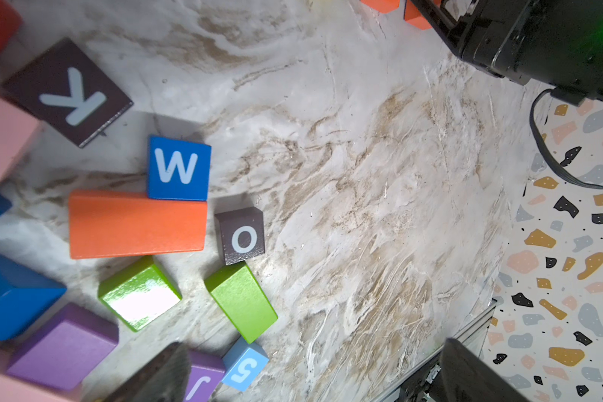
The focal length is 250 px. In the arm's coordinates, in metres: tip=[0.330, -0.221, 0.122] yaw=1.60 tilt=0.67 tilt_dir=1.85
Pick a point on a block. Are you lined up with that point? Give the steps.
Block: pixel (120, 224)
Spot straight below the gripper: (228, 256)
Gap right in the picture ≈ -0.051 m
Gap up in the picture ≈ 0.033 m
Picture right, in the arm's axes = (cos(yaw), sin(yaw)) = (cos(1.60), sin(1.60)) = (-0.029, 1.000)
Picture up, in the arm's axes = (-sin(yaw), cos(yaw)) = (-1.000, -0.029)
Move = gap right * picture right + gap up * picture up = -0.051 * (-0.029, 1.000) + 0.033 * (-1.000, -0.029) = (-0.032, -0.052) m
Target = tip + move = (0.330, -0.221) + (-0.032, -0.052) = (0.298, -0.273) m
Distance to move = sqrt((-0.032)^2 + (-0.052)^2) = 0.061 m
Lined up (within 0.02 m)? 0.061 >= 0.02, so no
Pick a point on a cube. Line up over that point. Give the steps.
Cube: pixel (233, 286)
Spot straight below the gripper: (228, 256)
Gap right in the picture ≈ 0.000 m
Gap up in the picture ≈ -0.022 m
Picture right, in the arm's axes = (cos(yaw), sin(yaw)) = (cos(1.60), sin(1.60)) = (-0.029, 1.000)
Picture up, in the arm's axes = (-sin(yaw), cos(yaw)) = (-1.000, -0.029)
Move = gap right * picture right + gap up * picture up = 0.000 * (-0.029, 1.000) + (-0.022) * (-1.000, -0.029) = (0.022, 0.001) m
Target = tip + move = (0.330, -0.221) + (0.022, 0.001) = (0.352, -0.220) m
Distance to move = sqrt(0.022^2 + 0.001^2) = 0.022 m
Lined up to begin with (within 0.02 m)? 0.022 >= 0.02, so no
